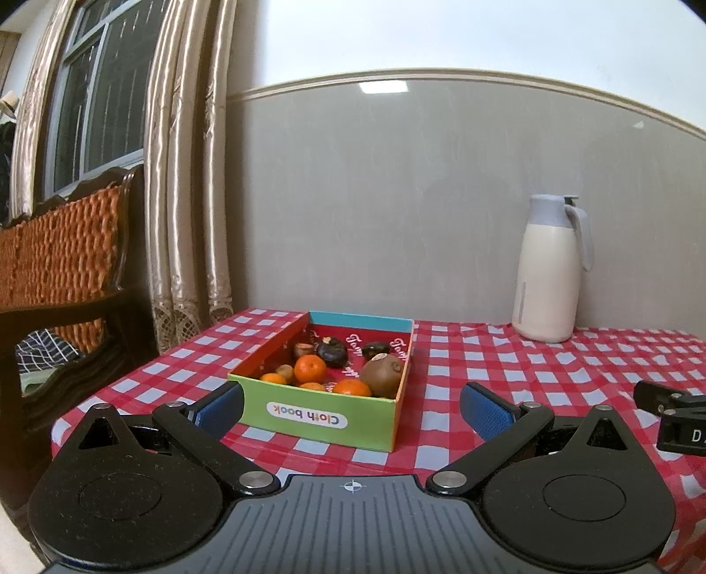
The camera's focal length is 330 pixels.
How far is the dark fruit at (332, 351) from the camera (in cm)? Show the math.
Actual span ≈ 4.9 cm
Edge pixels: (321, 340), (345, 364)
Apparent span = √((345 - 321)² + (364 - 340)²) = 34 px
Depth = focal length · actual span / apparent span = 330 · 4.9 / 34 = 47.6 cm
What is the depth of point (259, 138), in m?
0.712
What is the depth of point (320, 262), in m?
0.747
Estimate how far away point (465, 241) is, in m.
0.656
